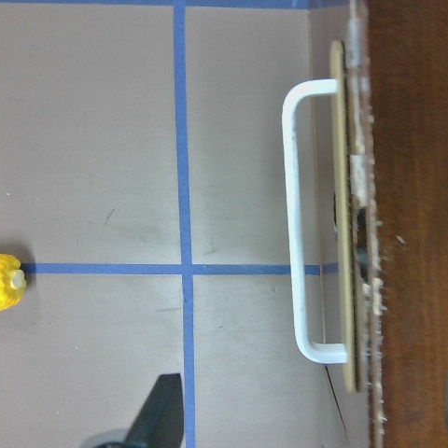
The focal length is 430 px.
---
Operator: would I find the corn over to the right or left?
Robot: left
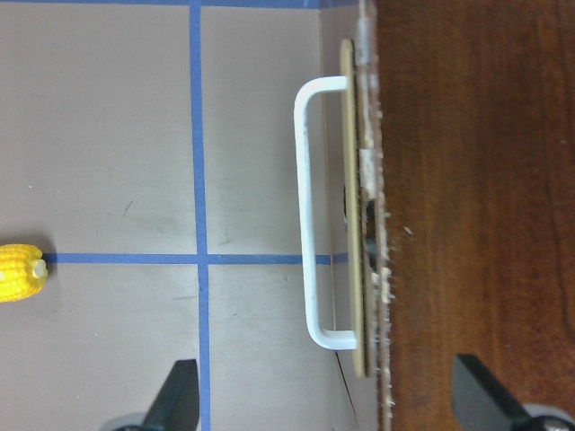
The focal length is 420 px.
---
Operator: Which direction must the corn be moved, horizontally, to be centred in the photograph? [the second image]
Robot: right
